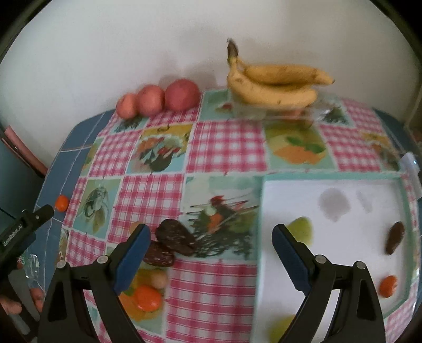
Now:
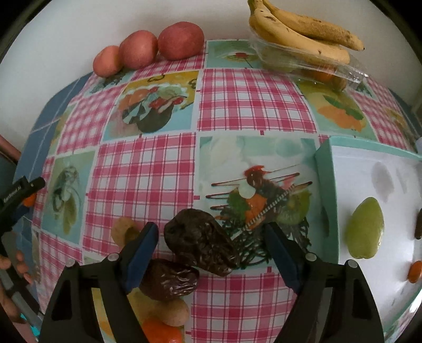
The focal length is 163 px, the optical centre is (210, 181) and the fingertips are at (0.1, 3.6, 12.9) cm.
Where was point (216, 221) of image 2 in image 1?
[186, 228]
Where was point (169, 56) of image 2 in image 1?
[173, 109]
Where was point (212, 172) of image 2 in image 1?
[191, 198]
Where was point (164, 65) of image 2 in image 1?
[170, 116]
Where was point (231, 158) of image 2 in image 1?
[203, 190]
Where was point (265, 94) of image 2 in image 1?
[235, 143]
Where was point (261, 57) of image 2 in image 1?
[237, 111]
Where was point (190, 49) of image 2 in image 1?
[188, 104]
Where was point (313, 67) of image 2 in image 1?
[276, 115]
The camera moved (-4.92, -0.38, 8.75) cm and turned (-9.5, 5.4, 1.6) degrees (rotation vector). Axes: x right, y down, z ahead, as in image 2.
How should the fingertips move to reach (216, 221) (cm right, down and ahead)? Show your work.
In image 1: (186, 228)
Lens distortion: small
Corrected for the turn = (186, 228) rotated by (9.5, -5.4, -1.6) degrees = (172, 201)
Parallax in x = 172 - 216 = -44 px
Pixels from centre = 172 - 210 = -38 px
Depth = (focal length * move right - pixels from centre * move ahead) / parallax = (163 * (-4.92) - (-38) * 8.75) / (-44) = (-801.96 - (-332.5)) / (-44) = -469.46 / (-44) = 10.7 cm
Right of the camera = (x - centre x) * depth / focal length = (216 - 210) * 10.7 / 163 = 0.4 cm
Down from the camera = (y - centre y) * depth / focal length = (221 - 181) * 10.7 / 163 = 2.6 cm
From the fingertips = (right, down, depth) - fingertips = (0.4, 2.6, 10.7) - (0.1, 3.6, 12.9) = (0.3, -1.0, -2.2) cm
Would the fingertips close on that exact spot? maybe
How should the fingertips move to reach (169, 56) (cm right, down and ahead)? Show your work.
In image 1: (173, 109)
Lens distortion: too large to triangulate
Estimated depth ≈ 20.1 cm
Right of the camera ≈ -6.6 cm
Down from the camera ≈ -20.3 cm
From the fingertips = (right, down, depth) - fingertips = (-6.6, -20.3, 20.1) - (0.1, 3.6, 12.9) = (-6.7, -23.9, 7.2) cm
Would the fingertips close on that exact spot? no
